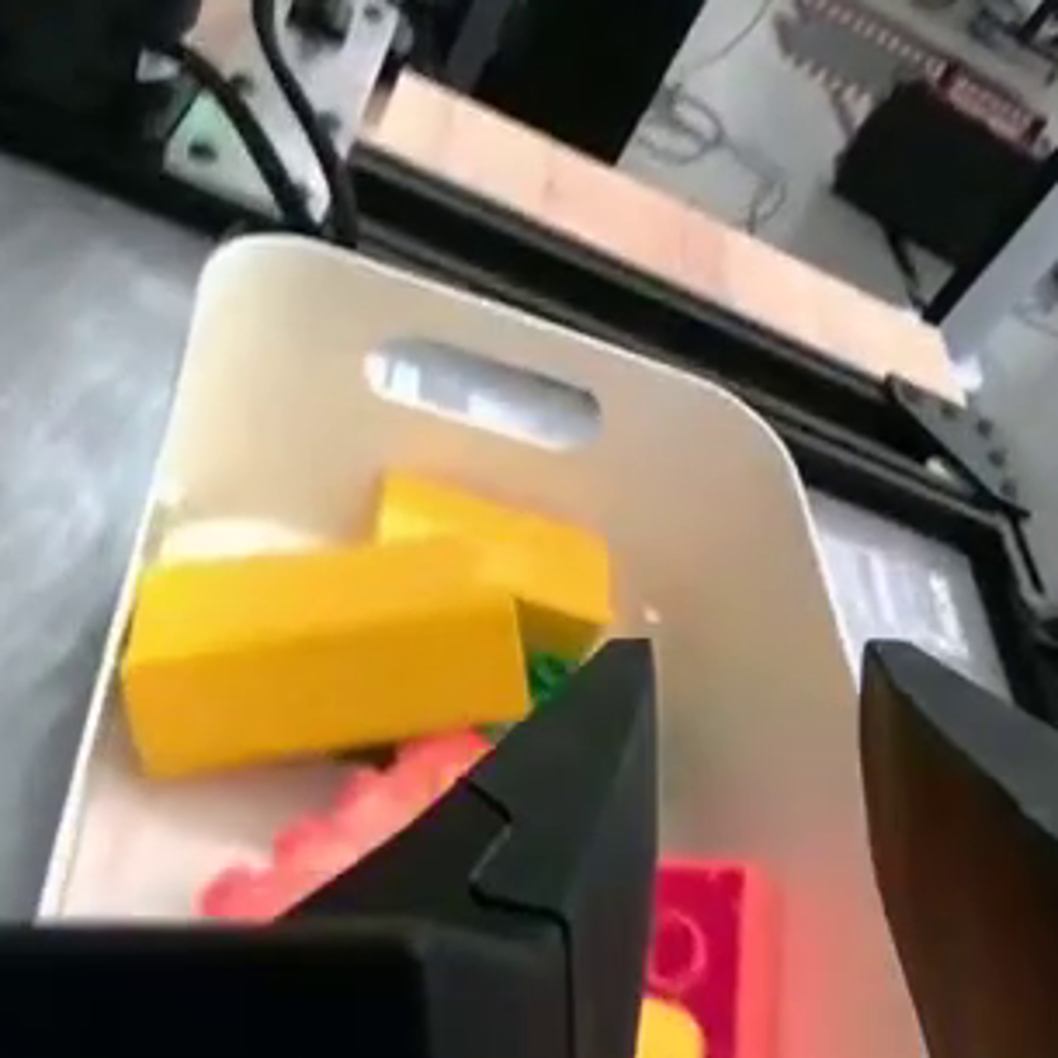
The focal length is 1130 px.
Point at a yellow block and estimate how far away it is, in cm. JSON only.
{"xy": [306, 653], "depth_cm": 21.9}
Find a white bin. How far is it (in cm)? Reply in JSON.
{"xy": [282, 438], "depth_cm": 26.3}
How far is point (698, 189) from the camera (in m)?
2.813
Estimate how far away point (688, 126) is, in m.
3.072
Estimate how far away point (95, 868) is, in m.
0.211
